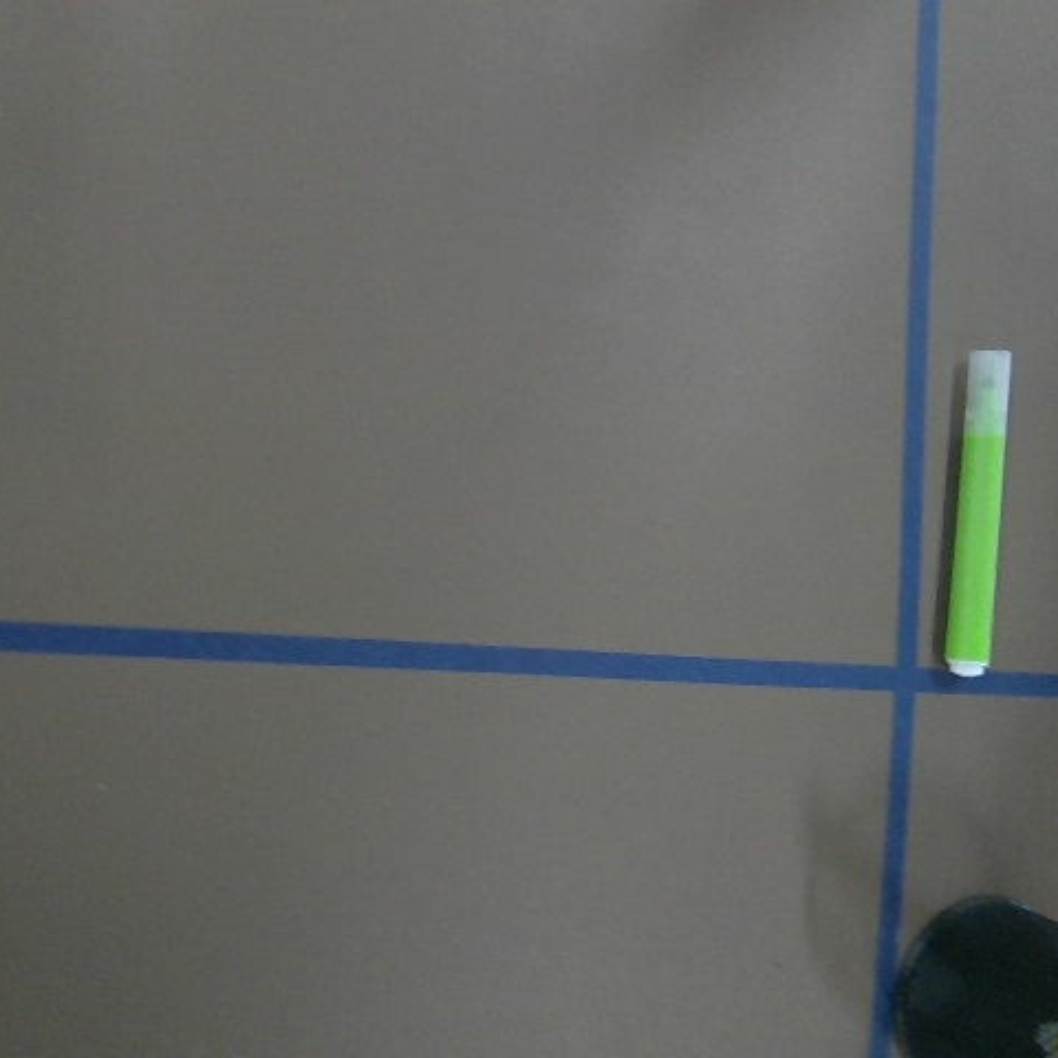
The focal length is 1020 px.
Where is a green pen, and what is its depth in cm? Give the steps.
Pixel: (986, 397)
Endpoints: (966, 676), (990, 350)
Span in pixels = sqrt((990 - 966)^2 + (676 - 350)^2) = 327 px
True span ≈ 13.7 cm
Depth = focal length * true span / span in pixels = 1020 * 13.7 / 327 = 42.7 cm
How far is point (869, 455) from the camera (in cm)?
41.4
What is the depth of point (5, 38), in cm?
34.2
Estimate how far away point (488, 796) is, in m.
0.370
